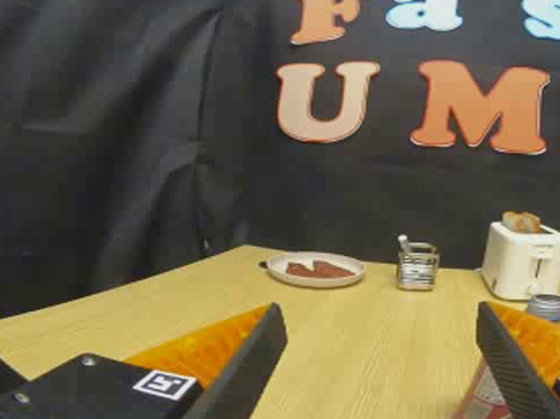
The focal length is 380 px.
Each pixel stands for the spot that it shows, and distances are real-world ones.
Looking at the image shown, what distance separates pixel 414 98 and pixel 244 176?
1.696 feet

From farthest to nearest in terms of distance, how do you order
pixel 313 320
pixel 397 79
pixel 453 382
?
pixel 397 79 > pixel 313 320 > pixel 453 382

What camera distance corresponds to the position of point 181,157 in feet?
3.433

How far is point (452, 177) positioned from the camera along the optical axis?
0.809m

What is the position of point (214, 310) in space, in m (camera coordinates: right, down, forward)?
(-0.119, 0.199, 0.626)

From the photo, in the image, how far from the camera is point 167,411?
72mm

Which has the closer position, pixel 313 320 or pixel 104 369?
pixel 104 369

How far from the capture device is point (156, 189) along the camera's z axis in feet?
3.288

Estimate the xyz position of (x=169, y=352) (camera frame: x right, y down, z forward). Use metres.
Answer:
(-0.038, 0.053, 0.111)

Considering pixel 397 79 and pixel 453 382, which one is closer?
pixel 453 382

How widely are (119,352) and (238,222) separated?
662 millimetres

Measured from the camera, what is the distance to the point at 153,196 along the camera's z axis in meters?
0.997

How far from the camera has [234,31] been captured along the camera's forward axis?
1026mm

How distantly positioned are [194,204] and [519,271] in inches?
33.71

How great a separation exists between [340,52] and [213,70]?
39.9 centimetres

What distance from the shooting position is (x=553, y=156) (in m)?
0.698

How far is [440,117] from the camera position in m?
0.804

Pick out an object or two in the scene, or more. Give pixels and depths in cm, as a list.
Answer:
- tabletop (362,394): 35.9 cm
